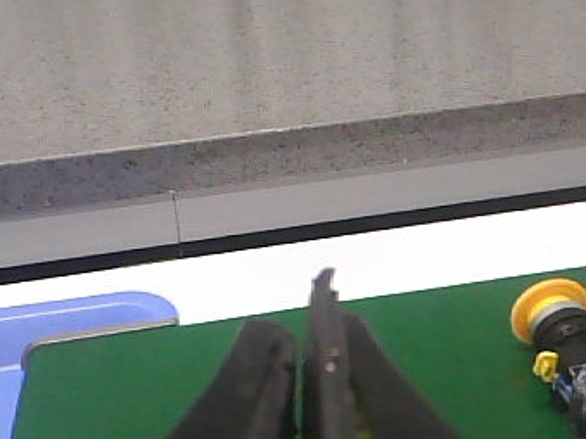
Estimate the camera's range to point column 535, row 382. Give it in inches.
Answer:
About 15.5 inches
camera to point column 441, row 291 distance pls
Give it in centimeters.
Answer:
About 46.0 centimeters
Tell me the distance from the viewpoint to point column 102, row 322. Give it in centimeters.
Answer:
About 53.7 centimeters
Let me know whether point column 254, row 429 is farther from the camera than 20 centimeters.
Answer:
No
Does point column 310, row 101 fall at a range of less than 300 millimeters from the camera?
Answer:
No
